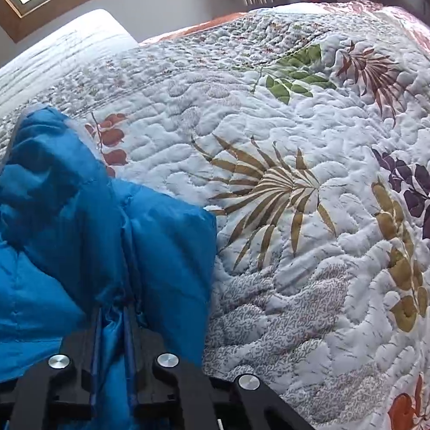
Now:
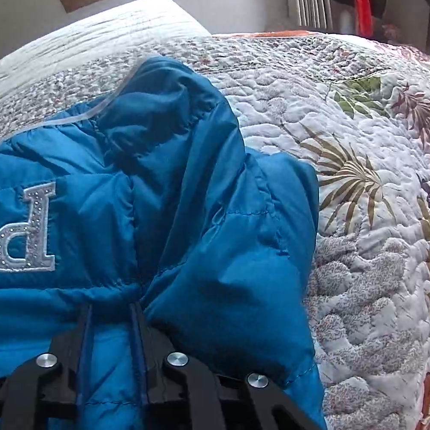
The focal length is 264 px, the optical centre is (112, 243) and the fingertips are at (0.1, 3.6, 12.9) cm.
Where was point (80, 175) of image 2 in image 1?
out of view
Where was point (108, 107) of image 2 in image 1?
out of view
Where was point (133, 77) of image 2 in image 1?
[12, 147]
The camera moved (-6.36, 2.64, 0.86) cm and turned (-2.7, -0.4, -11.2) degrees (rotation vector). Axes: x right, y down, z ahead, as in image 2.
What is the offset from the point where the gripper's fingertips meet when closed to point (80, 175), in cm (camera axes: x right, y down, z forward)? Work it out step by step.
Same point in image 1: out of view, so can't triangulate
Depth by eye ≈ 14.3 cm
Right of the camera = (x − centre x) × depth ÷ focal length = (80 − 112) × 14.3 ÷ 264 = -1.7 cm
Down from the camera = (y − centre y) × depth ÷ focal length = (175 − 243) × 14.3 ÷ 264 = -3.7 cm
Offset = (right, down, depth) − fingertips = (-1.7, -3.7, 14.3) − (0.1, 3.6, 12.9) = (-1.8, -7.3, 1.4) cm
Between the fingers? no
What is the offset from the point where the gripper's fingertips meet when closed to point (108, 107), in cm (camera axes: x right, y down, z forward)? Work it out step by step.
Same point in image 1: out of view, so can't triangulate
Depth by eye ≈ 16.4 cm
Right of the camera ≈ -0.3 cm
Down from the camera ≈ -9.3 cm
Offset = (right, down, depth) − fingertips = (-0.3, -9.3, 16.4) − (0.1, 3.6, 12.9) = (-0.4, -12.9, 3.5) cm
Between the fingers? no
